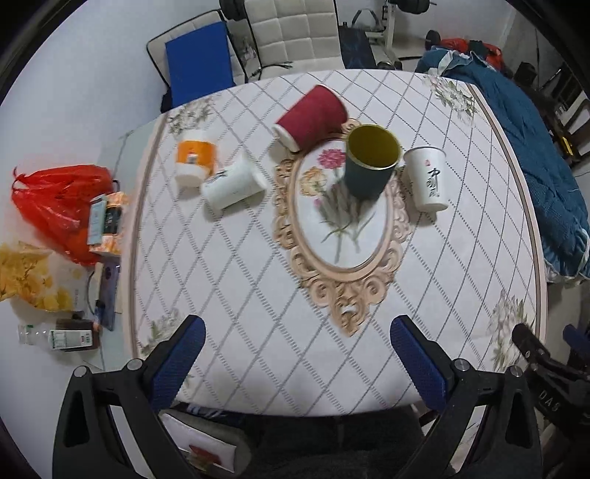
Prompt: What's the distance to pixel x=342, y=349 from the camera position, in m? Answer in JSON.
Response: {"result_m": 0.297}

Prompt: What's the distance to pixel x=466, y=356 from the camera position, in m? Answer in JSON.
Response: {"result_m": 0.259}

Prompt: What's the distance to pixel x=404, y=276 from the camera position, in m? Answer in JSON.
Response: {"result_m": 0.305}

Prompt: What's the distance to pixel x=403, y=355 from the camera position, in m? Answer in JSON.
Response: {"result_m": 0.099}

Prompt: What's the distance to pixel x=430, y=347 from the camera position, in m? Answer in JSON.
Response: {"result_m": 0.082}

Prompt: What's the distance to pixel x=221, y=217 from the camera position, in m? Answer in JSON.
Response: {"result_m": 0.365}

